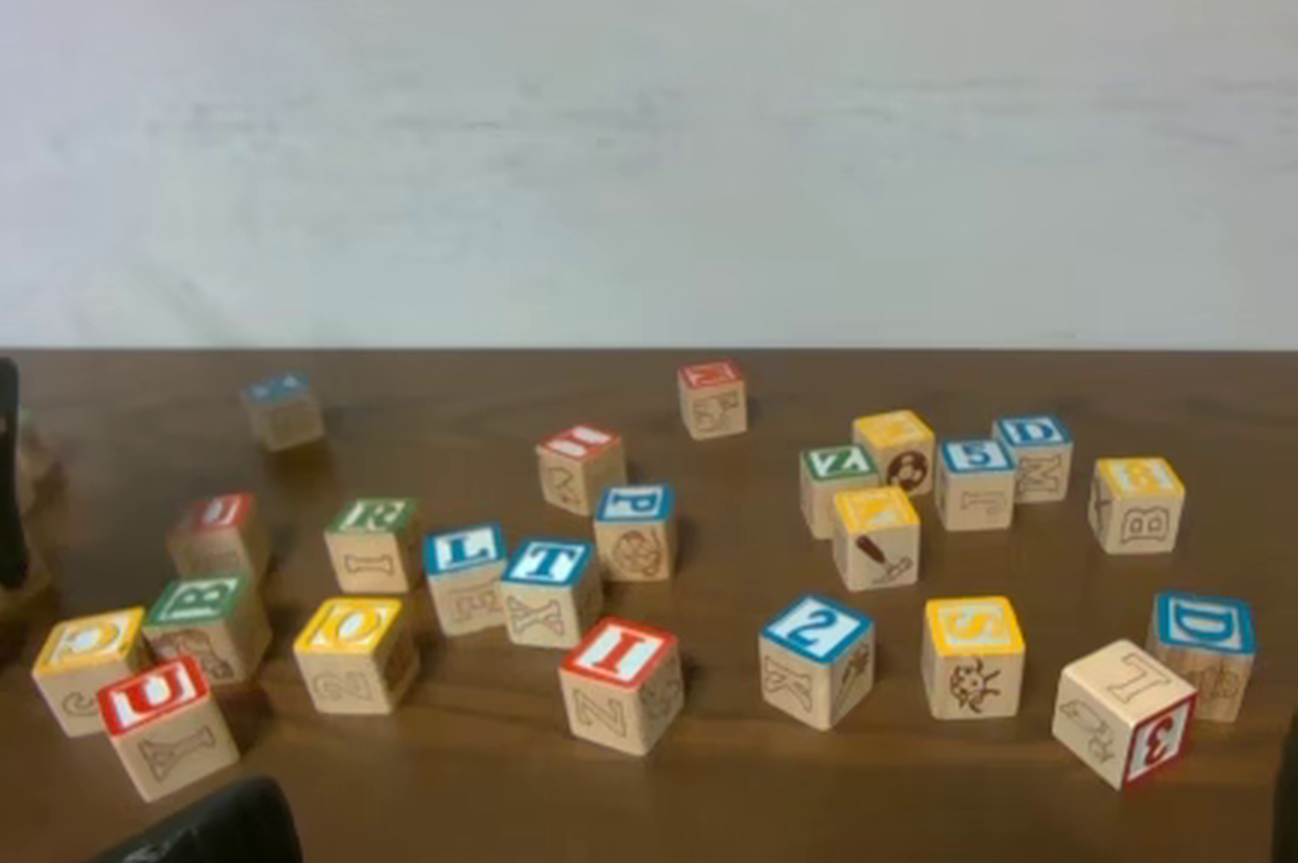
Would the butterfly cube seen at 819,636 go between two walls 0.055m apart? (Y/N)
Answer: Y
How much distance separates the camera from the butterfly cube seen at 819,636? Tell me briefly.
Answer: It's about 0.329m away.
